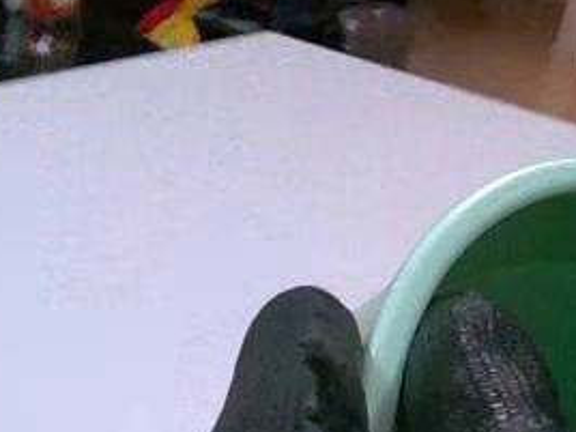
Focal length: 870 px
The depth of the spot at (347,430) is 7 cm.
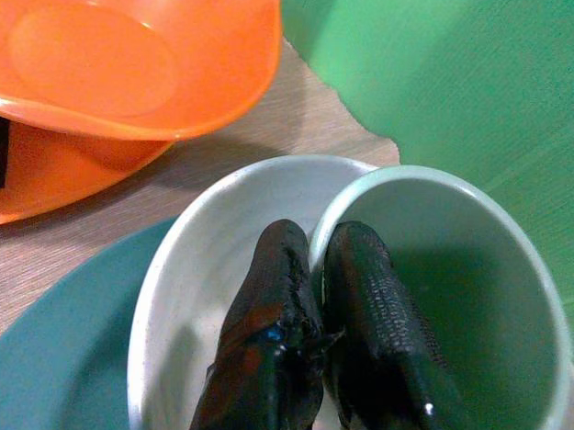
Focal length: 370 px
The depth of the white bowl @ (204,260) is 13 cm.
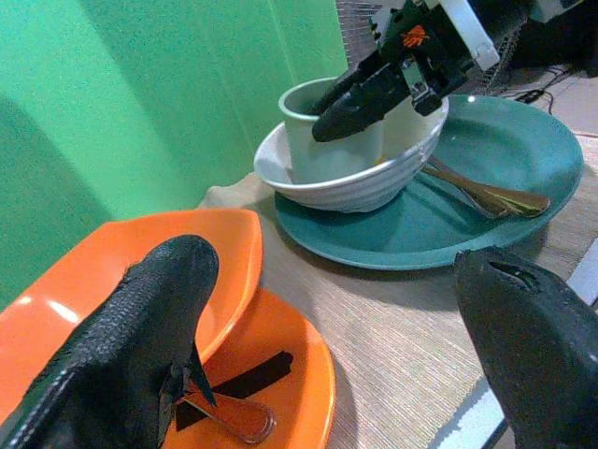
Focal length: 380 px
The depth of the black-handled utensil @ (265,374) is 23 cm.
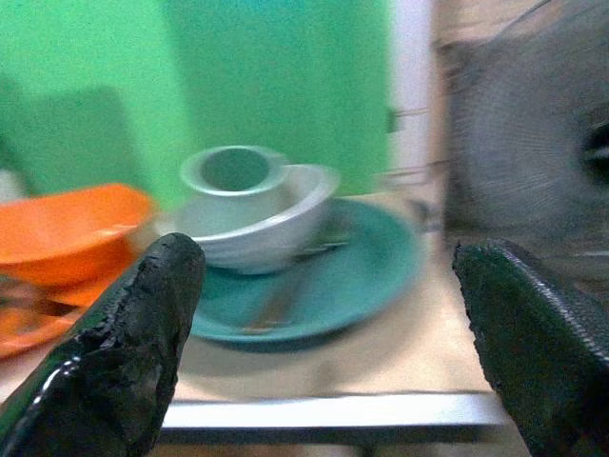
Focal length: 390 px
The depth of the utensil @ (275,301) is 29 cm.
